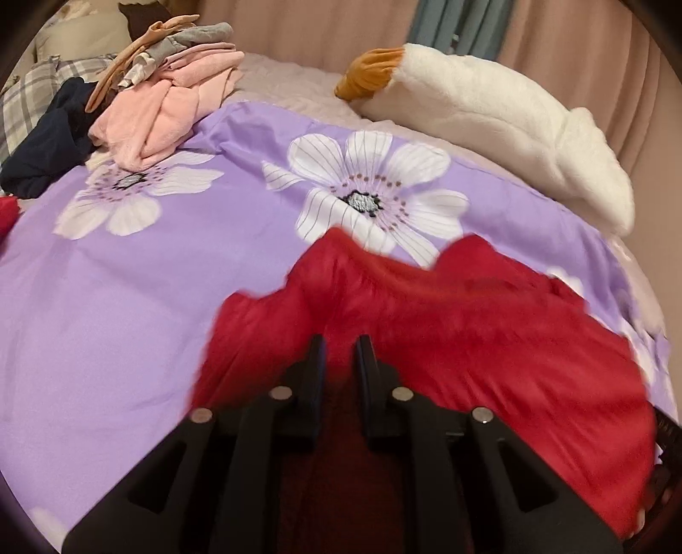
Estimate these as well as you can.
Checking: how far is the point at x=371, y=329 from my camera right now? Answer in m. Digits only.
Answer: 0.135
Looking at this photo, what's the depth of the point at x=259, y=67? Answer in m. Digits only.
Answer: 0.640
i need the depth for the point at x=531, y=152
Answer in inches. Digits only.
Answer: 10.3
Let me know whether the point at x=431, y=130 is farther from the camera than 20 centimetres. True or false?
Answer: True
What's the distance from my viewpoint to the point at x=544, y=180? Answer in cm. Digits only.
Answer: 27.6
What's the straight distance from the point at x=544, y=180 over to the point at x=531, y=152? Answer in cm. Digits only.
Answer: 4.7
